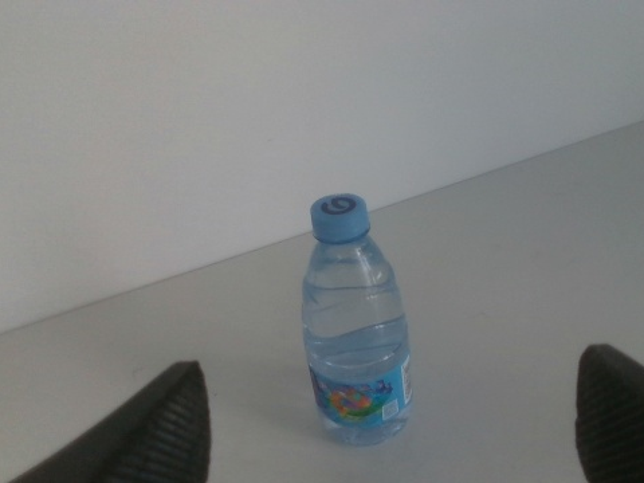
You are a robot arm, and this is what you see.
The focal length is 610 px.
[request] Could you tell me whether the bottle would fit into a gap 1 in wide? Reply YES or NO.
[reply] NO
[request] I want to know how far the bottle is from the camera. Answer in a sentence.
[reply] From where the picture was taken, the bottle is about 13.8 in away.
